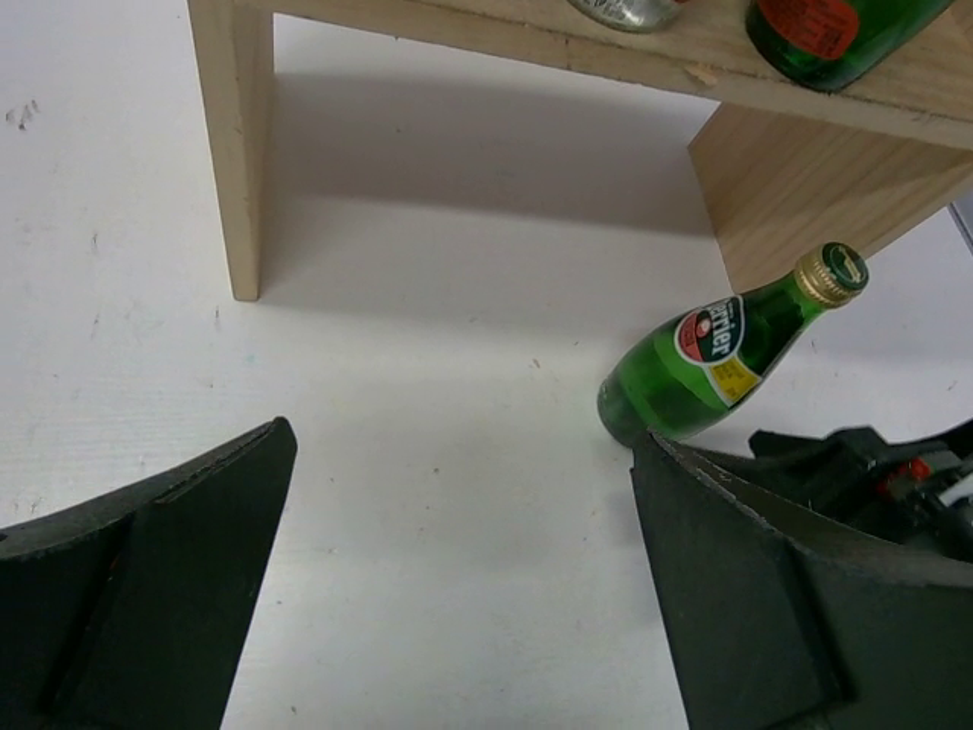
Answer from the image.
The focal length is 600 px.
Report the distance the bottle near [707, 358] lies ahead of the fingertips along the gripper's heading. In centimeters, please. Number only. 12.3
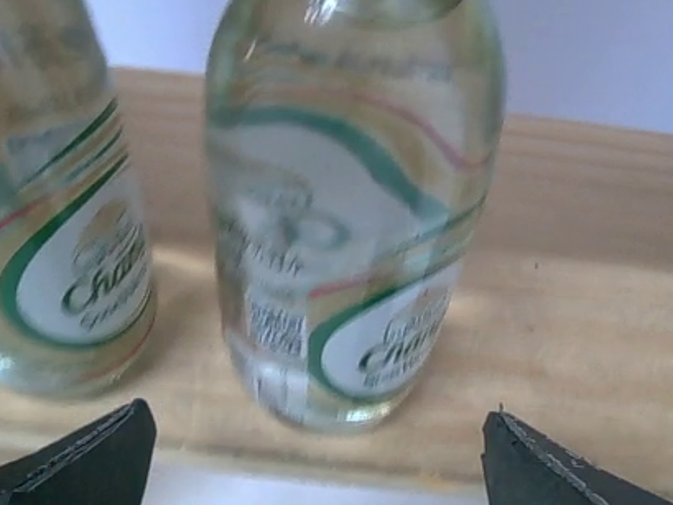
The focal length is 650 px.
Report the distance the bottle near [356, 71] lies ahead of the fingertips along the gripper's heading. In centimeters, please. Number only. 2.9
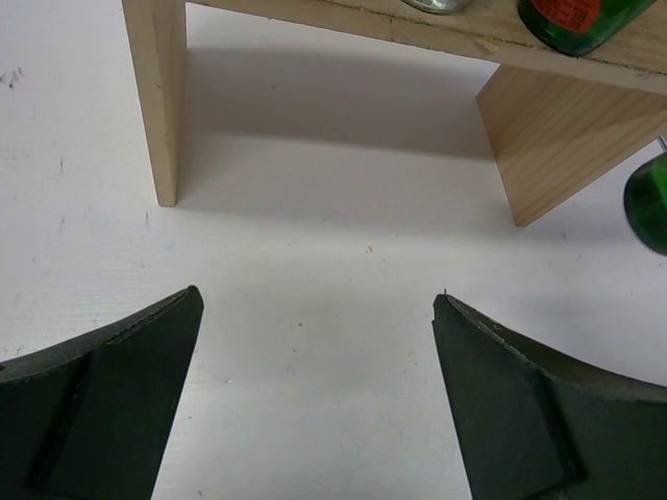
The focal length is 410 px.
Report the distance the bottle near [573, 26] lies ahead of the fingertips along the gripper's heading. In centimeters, please. Number only. 16.8
